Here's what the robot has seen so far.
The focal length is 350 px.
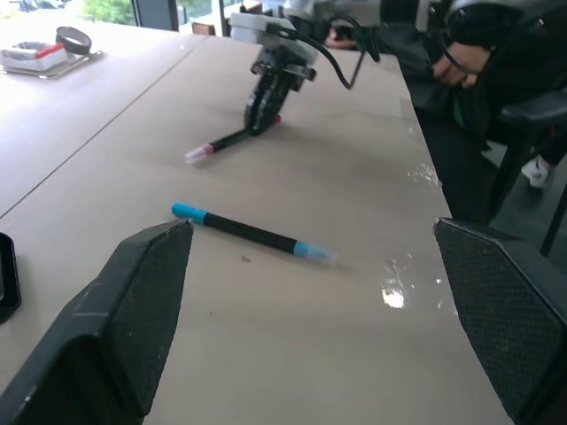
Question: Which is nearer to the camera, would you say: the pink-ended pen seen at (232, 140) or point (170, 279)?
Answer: Point (170, 279)

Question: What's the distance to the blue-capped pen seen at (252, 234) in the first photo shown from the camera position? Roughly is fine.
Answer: 273 millimeters

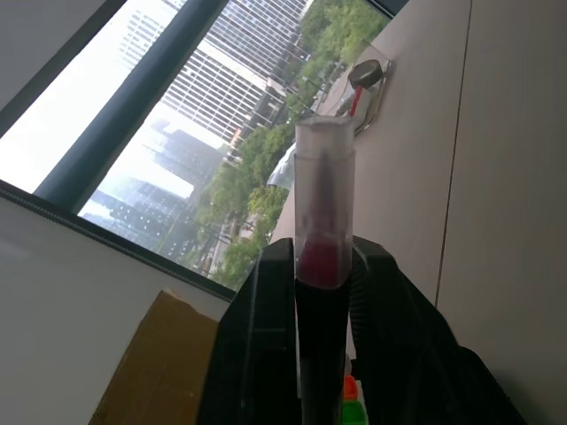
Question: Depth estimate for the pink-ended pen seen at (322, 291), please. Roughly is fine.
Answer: 76 millimeters

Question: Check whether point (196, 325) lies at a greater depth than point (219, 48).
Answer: Nope

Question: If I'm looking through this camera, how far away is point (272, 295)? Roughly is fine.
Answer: 67 millimeters

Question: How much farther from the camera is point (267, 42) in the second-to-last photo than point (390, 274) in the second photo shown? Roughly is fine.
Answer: 288 millimeters

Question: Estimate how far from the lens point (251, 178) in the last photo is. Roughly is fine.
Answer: 1194 millimeters

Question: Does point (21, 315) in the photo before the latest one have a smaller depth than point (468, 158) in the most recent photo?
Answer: Yep

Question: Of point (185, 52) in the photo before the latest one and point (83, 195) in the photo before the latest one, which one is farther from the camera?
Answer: Point (185, 52) in the photo before the latest one

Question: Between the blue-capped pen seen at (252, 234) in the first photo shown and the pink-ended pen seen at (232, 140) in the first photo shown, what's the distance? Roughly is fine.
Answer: 150 millimeters

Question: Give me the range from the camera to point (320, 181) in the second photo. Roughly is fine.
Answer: 71 millimeters

